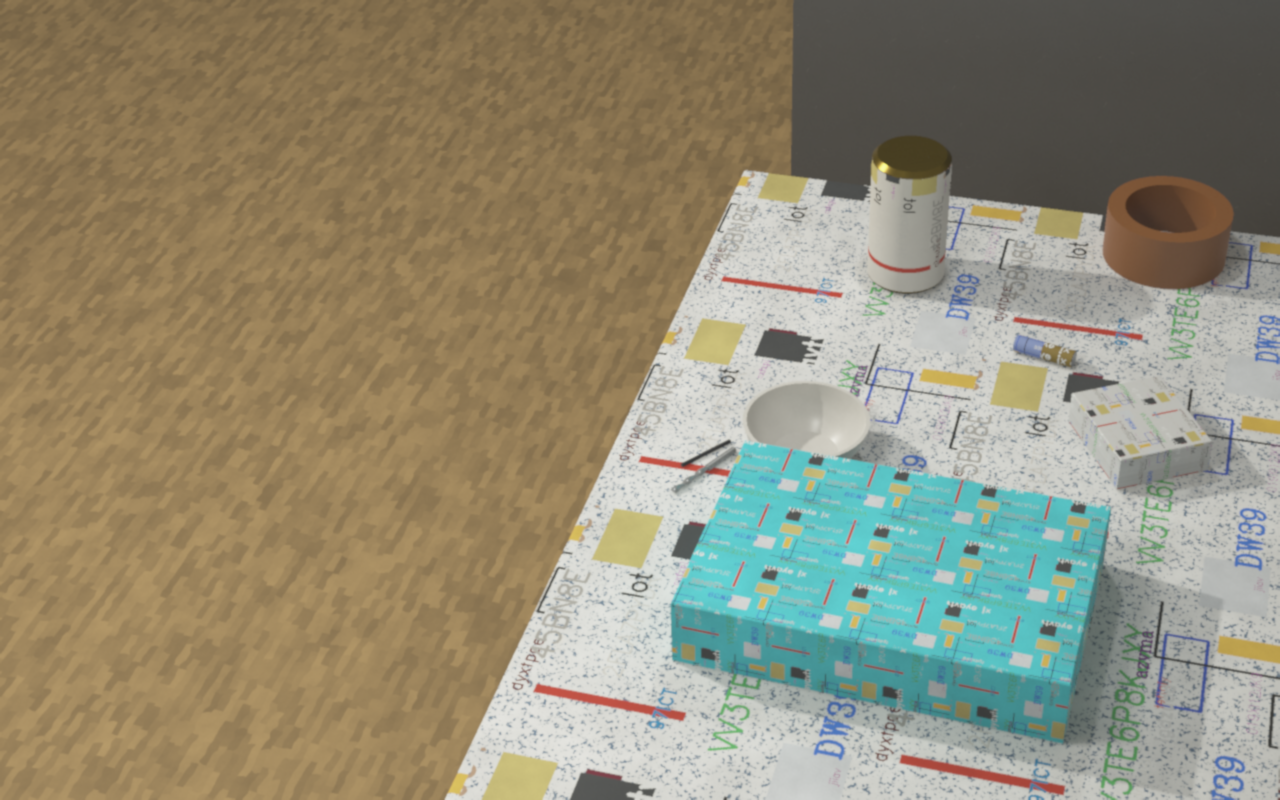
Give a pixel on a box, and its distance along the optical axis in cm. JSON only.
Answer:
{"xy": [1139, 432], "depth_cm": 154.7}

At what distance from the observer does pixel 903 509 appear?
144.8 cm

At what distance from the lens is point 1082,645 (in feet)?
4.50

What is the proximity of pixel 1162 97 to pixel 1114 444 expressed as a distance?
60.4cm

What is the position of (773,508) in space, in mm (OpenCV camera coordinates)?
(95, 77, 1453)

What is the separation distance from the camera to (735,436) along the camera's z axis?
160.6 centimetres

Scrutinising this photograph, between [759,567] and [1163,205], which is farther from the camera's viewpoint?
[1163,205]

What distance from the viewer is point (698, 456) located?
62.33 inches

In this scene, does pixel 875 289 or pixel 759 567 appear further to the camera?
pixel 875 289

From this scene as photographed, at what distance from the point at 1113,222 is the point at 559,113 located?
2206 millimetres

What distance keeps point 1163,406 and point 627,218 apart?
80.83 inches

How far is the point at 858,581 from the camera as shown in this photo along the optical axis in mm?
1391

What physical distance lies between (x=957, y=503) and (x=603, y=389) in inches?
68.84

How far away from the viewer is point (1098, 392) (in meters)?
1.59

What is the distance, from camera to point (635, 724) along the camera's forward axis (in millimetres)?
1369

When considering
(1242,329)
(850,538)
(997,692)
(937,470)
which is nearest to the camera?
(997,692)

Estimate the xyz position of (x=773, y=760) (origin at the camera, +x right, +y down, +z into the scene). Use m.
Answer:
(0.087, 0.236, 1.340)

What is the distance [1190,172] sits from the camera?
205.8 cm
